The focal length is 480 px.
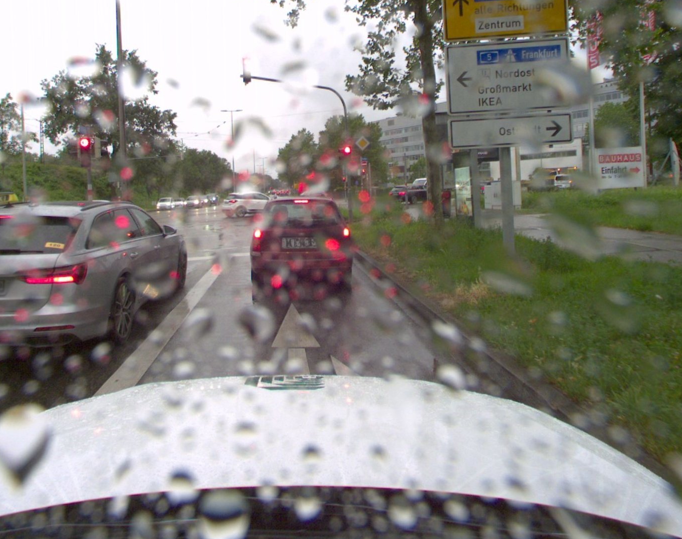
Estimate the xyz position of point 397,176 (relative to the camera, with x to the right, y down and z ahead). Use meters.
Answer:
(0.93, -1.58, 8.37)

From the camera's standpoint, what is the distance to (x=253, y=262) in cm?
735

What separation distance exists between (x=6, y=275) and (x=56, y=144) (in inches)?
2488

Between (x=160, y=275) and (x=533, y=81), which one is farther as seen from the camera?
(x=533, y=81)

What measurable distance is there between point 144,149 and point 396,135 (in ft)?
193

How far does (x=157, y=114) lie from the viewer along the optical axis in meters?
62.1

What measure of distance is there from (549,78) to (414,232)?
5.15 metres

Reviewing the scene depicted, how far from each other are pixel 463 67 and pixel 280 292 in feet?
15.4

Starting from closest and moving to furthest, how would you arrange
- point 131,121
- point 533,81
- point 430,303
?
point 430,303 → point 533,81 → point 131,121

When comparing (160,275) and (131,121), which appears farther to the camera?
(131,121)

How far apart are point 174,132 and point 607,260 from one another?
62919mm

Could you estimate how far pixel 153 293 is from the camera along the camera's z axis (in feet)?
20.2

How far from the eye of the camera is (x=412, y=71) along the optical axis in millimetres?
8007

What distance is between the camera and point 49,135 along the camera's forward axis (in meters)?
54.5

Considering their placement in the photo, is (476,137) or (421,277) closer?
(421,277)

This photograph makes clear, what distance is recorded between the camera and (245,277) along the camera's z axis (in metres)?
7.40

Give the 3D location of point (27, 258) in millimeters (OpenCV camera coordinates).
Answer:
(-2684, -75, 3856)

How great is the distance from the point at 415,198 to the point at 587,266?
2.68 m

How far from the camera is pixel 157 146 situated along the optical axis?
61.1 m

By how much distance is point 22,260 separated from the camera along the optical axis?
12.5 ft

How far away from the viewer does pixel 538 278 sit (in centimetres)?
725

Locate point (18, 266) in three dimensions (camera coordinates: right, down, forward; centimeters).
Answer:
(-274, -1, 382)

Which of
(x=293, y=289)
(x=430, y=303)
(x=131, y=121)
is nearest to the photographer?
(x=430, y=303)
